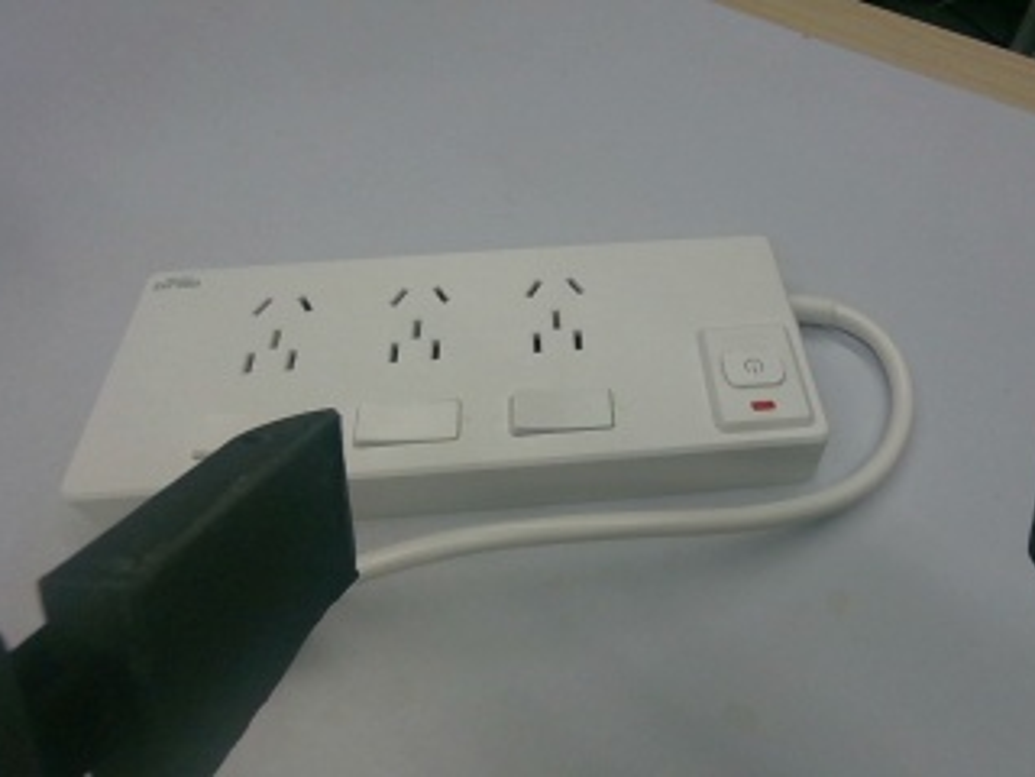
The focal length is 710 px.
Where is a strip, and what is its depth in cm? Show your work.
Position in the image: (457, 367)
Endpoints: (96, 405), (806, 359)
Apparent size = sqrt((806 - 96)**2 + (405 - 359)**2) = 711 px
Physical size ~ 21.4 cm
Distance = focal length * physical size / apparent size = 710 * 21.4 / 711 = 21.4 cm
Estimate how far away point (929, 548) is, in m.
0.21
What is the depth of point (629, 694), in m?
0.18
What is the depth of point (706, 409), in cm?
20.7
